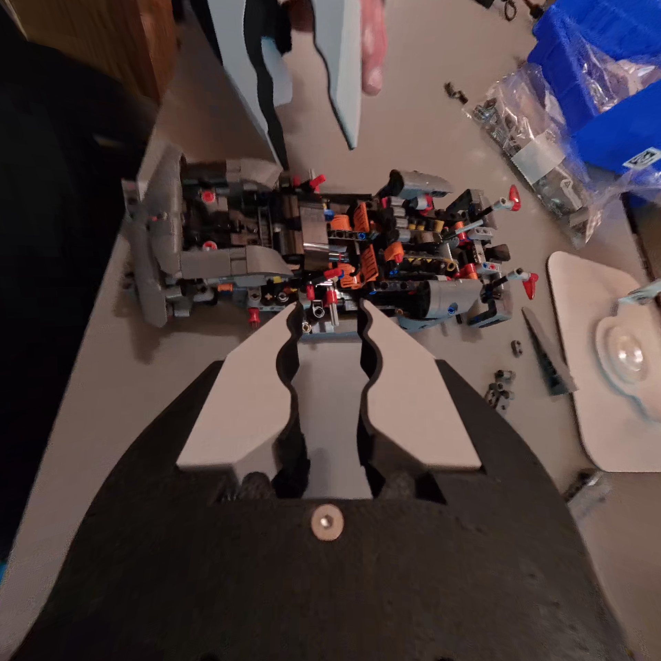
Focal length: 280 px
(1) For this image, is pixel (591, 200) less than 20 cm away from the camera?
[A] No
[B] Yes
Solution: [A] No
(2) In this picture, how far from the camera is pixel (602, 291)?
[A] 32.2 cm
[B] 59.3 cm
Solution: [A] 32.2 cm
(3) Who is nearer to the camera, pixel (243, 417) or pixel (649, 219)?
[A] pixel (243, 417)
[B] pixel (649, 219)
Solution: [A] pixel (243, 417)
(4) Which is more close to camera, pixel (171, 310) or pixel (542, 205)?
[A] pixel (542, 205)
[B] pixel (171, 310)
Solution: [B] pixel (171, 310)
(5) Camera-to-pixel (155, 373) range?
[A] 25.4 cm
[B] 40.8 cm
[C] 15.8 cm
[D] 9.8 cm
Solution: [C] 15.8 cm
